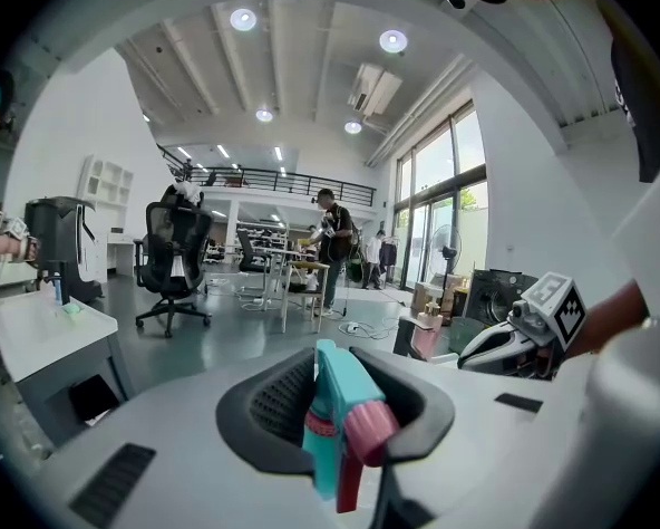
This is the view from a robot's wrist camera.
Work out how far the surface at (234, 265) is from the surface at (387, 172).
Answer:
roughly 649 centimetres
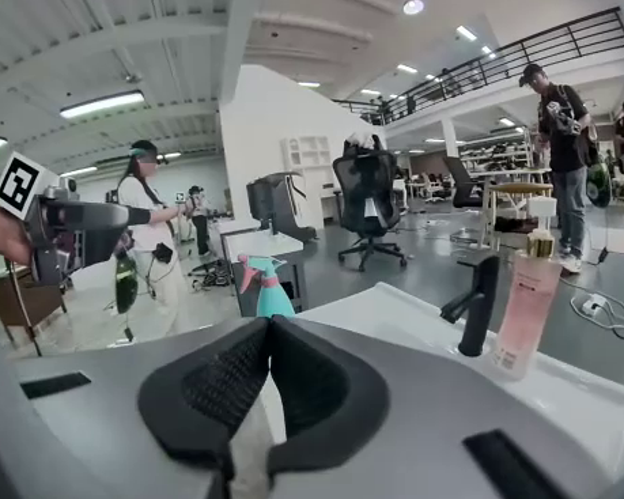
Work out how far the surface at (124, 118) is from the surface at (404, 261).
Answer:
roughly 467 centimetres
